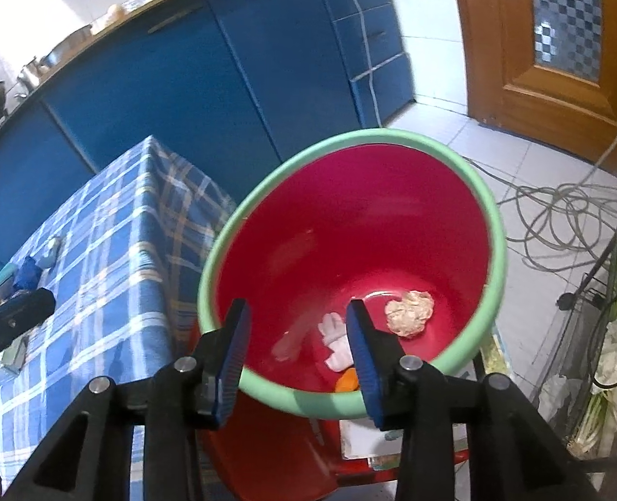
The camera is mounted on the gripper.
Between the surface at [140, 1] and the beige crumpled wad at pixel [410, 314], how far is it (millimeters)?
906 millimeters.
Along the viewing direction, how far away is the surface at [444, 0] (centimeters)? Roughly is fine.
73 centimeters.
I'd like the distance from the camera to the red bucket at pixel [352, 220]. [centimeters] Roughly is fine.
35 centimeters.
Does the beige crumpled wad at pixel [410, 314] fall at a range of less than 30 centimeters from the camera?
No.
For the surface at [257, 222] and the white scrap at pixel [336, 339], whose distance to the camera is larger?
The white scrap at pixel [336, 339].
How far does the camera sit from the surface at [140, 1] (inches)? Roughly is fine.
18 inches.
